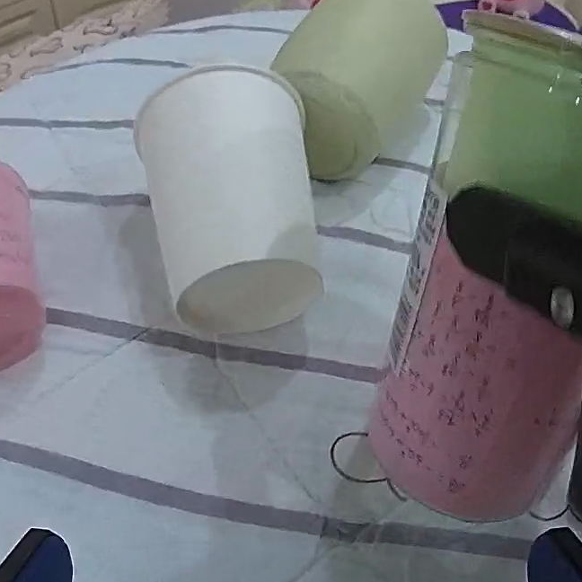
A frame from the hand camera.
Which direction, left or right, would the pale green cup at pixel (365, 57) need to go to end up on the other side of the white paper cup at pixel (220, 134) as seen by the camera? left
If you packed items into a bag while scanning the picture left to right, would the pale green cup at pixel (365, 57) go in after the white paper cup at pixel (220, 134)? yes
